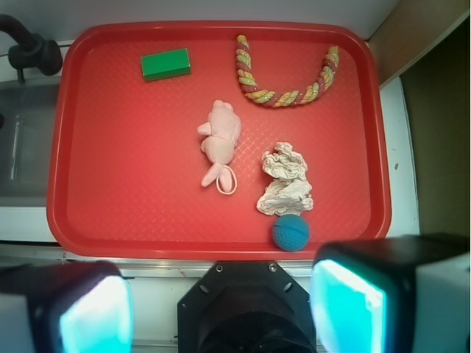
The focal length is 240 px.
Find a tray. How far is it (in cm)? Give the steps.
Location: (111, 184)
Endpoints: (53, 141), (384, 141)
Size in pixels = 384 - 53 = 331 px
Actual size ~ 40.7 cm
Distance = focal length * actual size / size in pixels = 240 * 40.7 / 331 = 29.5 cm
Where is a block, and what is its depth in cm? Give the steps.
Location: (165, 63)
Endpoints: (142, 69), (189, 60)
Size in pixels = sqrt((189 - 142)**2 + (69 - 60)**2) = 48 px
Actual size ~ 6.0 cm
Distance = focal length * actual size / size in pixels = 240 * 6.0 / 48 = 30.0 cm
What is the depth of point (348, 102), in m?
0.312
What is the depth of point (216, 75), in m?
0.310
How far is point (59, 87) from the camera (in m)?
0.291
